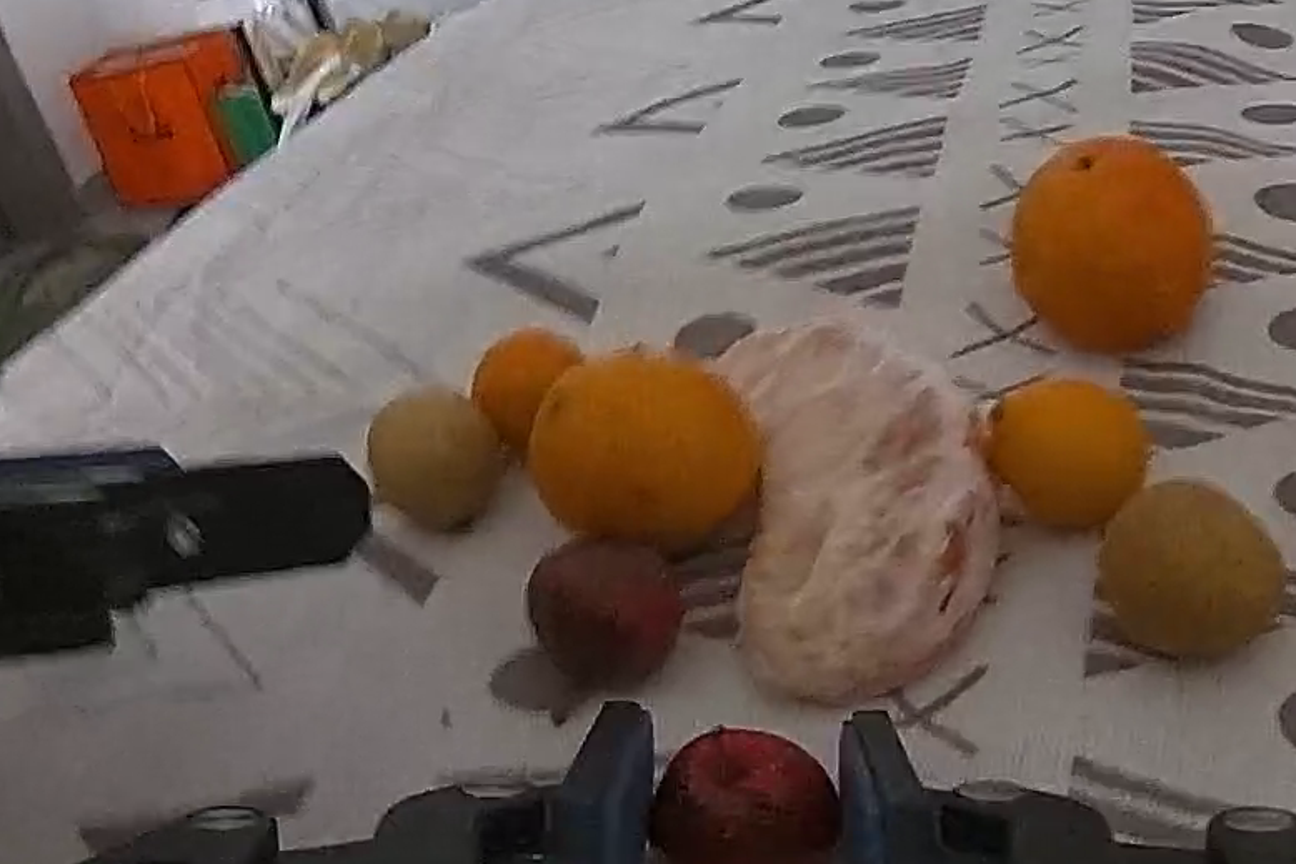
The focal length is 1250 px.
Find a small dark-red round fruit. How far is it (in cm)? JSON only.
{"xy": [745, 818], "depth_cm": 12.4}
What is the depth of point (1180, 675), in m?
0.168
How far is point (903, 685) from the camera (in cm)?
17.8
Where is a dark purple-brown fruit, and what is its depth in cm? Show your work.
Position in the image: (607, 611)
Edges: (528, 615), (685, 615)
Span in the image = 685 - 528 = 157 px
Actual span ≈ 2.4 cm
Depth = focal length · actual span / span in the image = 1250 · 2.4 / 157 = 19.1 cm
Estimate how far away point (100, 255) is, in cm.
226.9
